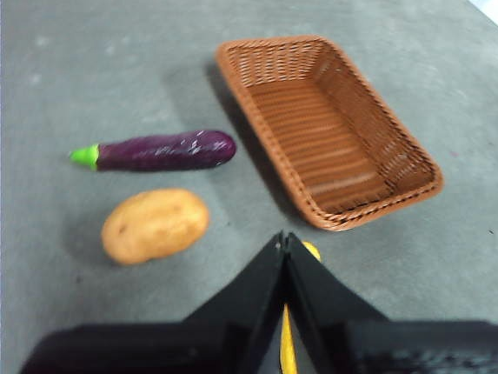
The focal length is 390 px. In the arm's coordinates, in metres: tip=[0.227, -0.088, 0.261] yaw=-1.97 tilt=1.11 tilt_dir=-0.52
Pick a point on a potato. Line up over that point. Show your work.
Potato: pixel (155, 225)
Spot straight below the gripper: below the picture
Gap right in the picture ≈ -0.067 m
Gap up in the picture ≈ 0.123 m
Picture right, in the arm's axes = (cos(yaw), sin(yaw)) = (cos(-1.97), sin(-1.97)) = (-0.389, -0.921)
Picture up, in the arm's axes = (-sin(yaw), cos(yaw)) = (0.921, -0.389)
Move = gap right · picture right + gap up · picture up = -0.067 · (-0.389, -0.921) + 0.123 · (0.921, -0.389) = (0.139, 0.014) m
Goal = tip + move = (0.227, -0.088) + (0.139, 0.014) = (0.366, -0.074) m
Distance to move = √(0.139² + 0.014²) = 0.140 m
Lined up already (within 0.02 m)? 0.140 ≥ 0.02, so no
